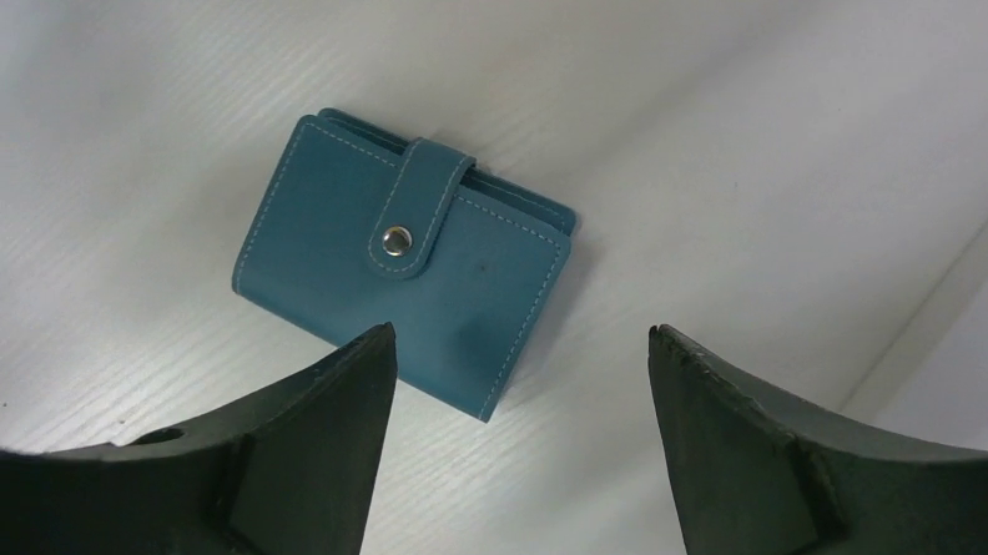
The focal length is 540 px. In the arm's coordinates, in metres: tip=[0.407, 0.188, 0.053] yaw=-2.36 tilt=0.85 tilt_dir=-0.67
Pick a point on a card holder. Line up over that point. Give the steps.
Card holder: at (402, 240)
Spot straight below the gripper: (531, 322)
Offset right in the picture ≈ -0.041 m
Offset up in the picture ≈ 0.027 m
Picture right, in the arm's axes = (cos(yaw), sin(yaw)) = (cos(-2.36), sin(-2.36)) = (-0.710, -0.704)
Picture up, in the arm's axes = (-sin(yaw), cos(yaw)) = (0.704, -0.710)
Move = offset right × picture right + offset up × picture up = -0.041 × (-0.710, -0.704) + 0.027 × (0.704, -0.710) = (0.048, 0.010) m
Goal = tip + move = (0.407, 0.188) + (0.048, 0.010) = (0.455, 0.198) m
Distance to move = √(0.048² + 0.010²) = 0.049 m
Lined up before moving (within 0.02 m)? 0.049 ≥ 0.02, so no
